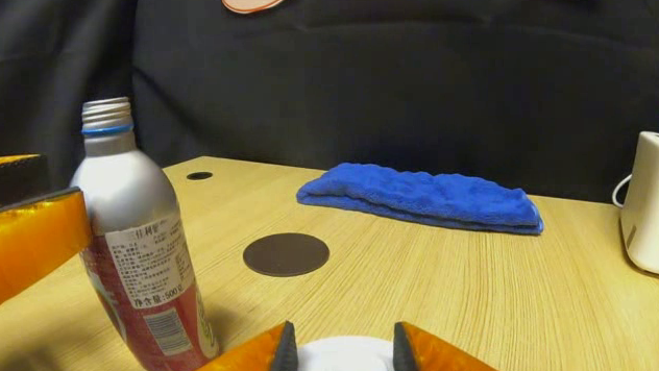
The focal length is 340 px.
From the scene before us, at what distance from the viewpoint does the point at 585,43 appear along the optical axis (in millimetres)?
354

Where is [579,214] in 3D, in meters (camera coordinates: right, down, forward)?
(0.403, 0.053, 0.429)

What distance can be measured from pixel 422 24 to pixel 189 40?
1.989 feet

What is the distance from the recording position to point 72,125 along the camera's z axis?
0.760m

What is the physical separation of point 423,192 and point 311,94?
0.322 metres

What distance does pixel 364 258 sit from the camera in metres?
0.360

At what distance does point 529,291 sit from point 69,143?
44.07 inches

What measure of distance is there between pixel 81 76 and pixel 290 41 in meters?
0.676

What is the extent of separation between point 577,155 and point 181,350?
0.599m

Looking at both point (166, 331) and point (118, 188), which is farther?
point (166, 331)

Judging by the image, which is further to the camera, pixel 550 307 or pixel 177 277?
pixel 550 307

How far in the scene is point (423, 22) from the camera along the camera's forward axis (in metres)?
0.478

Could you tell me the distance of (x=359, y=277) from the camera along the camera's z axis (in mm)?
322

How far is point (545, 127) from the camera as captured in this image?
1.495 ft

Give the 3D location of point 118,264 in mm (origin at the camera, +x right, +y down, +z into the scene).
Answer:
(-104, 44, 136)

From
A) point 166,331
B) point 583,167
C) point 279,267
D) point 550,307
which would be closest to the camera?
point 166,331

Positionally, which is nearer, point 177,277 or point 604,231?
point 177,277

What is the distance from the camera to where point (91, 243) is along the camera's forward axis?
12.9 centimetres

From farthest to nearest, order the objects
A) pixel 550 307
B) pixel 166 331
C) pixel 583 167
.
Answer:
pixel 583 167
pixel 550 307
pixel 166 331

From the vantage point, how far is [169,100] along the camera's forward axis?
87.9 cm

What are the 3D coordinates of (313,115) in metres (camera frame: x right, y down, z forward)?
(-0.033, -0.162, 0.664)

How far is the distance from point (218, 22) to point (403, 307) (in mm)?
775

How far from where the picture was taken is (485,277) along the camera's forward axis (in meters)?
0.306
